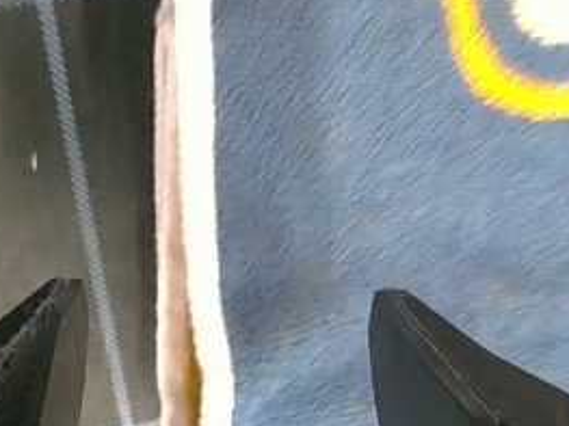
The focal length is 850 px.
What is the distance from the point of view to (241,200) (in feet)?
0.531

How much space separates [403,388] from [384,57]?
6.6 centimetres

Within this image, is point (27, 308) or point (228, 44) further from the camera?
point (228, 44)

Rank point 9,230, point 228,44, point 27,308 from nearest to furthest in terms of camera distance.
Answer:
point 27,308, point 228,44, point 9,230

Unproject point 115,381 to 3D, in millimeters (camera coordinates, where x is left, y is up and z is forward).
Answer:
(40, -40, 201)

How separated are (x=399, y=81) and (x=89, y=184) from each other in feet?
0.222

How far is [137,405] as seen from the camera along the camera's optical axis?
0.206 meters

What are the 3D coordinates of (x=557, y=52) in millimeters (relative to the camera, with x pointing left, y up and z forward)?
(-54, 32, 171)

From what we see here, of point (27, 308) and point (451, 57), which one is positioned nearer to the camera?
point (27, 308)

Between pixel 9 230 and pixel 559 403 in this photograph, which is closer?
pixel 559 403

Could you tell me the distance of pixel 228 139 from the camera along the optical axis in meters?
0.156

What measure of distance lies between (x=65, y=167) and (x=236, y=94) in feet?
0.147

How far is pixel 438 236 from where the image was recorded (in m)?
0.184

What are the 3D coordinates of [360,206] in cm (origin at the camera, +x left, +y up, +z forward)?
(-1.5, 0.1, 17.4)

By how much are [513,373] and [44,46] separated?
0.109 meters

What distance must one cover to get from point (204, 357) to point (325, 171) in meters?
0.043

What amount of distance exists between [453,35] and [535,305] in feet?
0.236

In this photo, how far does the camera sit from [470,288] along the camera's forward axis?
0.632ft

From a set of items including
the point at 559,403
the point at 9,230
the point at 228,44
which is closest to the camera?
the point at 559,403

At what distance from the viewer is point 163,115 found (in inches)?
5.92

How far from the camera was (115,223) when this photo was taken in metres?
0.184

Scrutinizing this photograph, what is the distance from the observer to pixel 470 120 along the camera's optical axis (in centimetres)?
17.3

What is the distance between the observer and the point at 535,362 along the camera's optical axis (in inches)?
7.96
